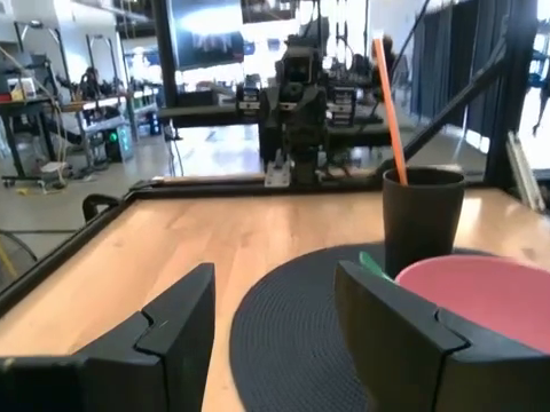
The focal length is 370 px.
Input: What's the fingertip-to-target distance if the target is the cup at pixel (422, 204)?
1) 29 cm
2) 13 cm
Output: 1
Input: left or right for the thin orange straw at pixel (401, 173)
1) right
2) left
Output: 1
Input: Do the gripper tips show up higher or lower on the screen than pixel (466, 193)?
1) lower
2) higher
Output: 1
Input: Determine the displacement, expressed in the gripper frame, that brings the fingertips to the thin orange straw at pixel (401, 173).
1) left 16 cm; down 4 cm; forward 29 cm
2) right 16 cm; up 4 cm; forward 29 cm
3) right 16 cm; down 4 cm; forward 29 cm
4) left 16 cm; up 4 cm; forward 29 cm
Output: 3
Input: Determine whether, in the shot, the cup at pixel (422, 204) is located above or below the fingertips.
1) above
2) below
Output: 1
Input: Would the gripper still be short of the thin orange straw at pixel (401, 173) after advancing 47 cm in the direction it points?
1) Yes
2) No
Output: 2
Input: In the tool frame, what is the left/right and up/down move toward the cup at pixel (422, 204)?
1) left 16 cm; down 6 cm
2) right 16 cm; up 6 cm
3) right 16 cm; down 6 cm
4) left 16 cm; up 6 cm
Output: 3
